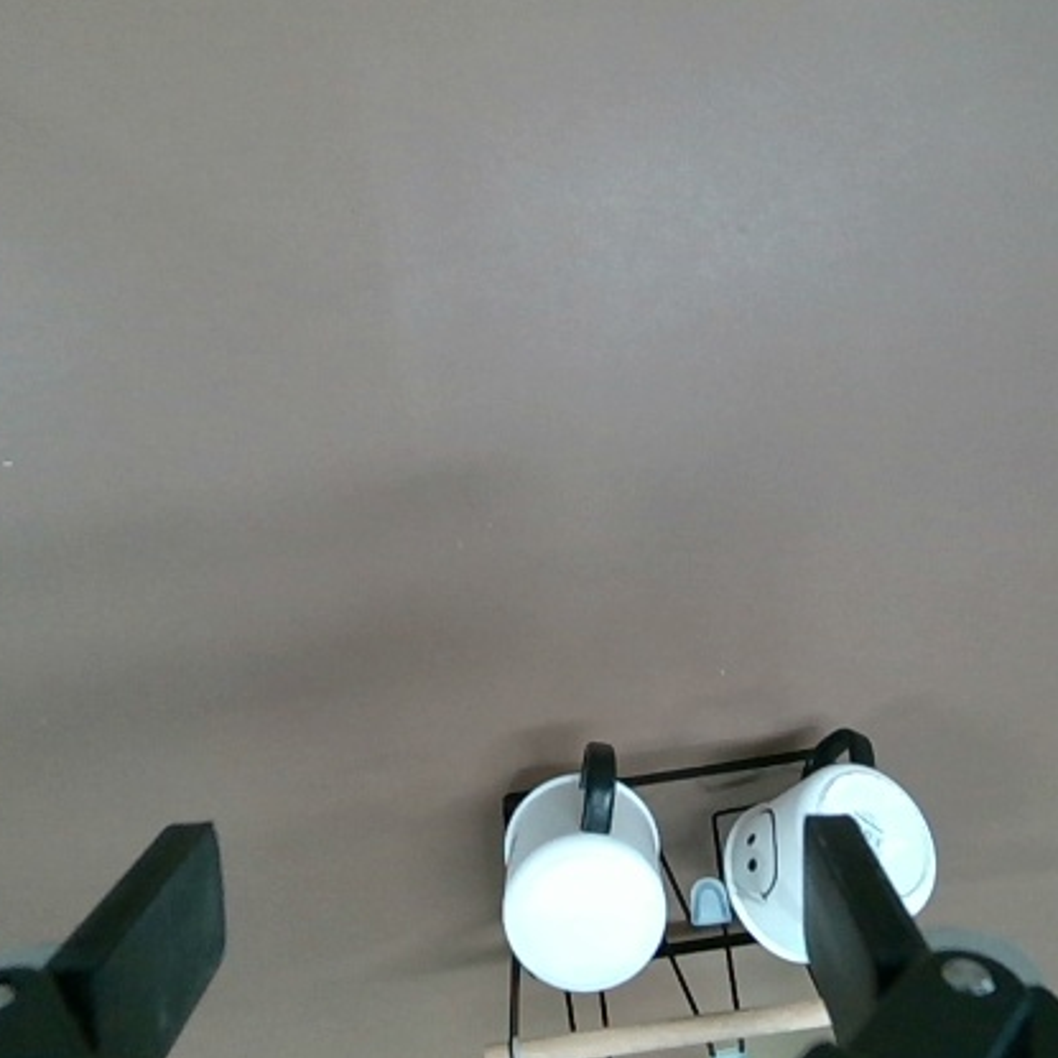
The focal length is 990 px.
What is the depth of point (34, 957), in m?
0.67
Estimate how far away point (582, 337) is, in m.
0.62
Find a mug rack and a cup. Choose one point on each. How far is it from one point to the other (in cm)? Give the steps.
Mug rack: pixel (605, 1038), depth ≈ 51.2 cm
Cup: pixel (582, 911), depth ≈ 51.8 cm
Gap in the image plane ≈ 6.6 cm
Depth gap = 51.8 − 51.2 = 0.6 cm
Distance = √(gap in the image plane² + depth gap²) = √(6.6² + 0.6²) = 6.6 cm
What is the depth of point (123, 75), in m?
0.58
